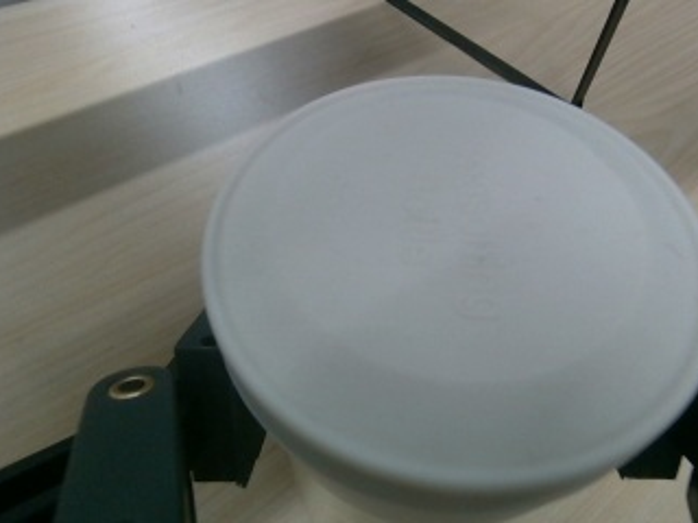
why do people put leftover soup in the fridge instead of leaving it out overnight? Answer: The cold slows the growth of bacteria, so the soup stays safe to eat for longer.
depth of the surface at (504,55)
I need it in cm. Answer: Approximately 33.8 cm.
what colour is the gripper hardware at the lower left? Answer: It's a very dark, greenish black.
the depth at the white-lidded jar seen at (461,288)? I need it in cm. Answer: The camera is 6.9 cm from the white-lidded jar seen at (461,288).
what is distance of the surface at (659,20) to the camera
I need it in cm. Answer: I'd estimate 38.0 cm.
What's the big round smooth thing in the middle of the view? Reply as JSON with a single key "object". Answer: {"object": "round container, seen from above"}
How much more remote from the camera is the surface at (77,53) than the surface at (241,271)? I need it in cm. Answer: 24.0 cm farther.
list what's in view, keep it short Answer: pale round-topped container, dark gripper parts, thin dark strips, wood-grain surface
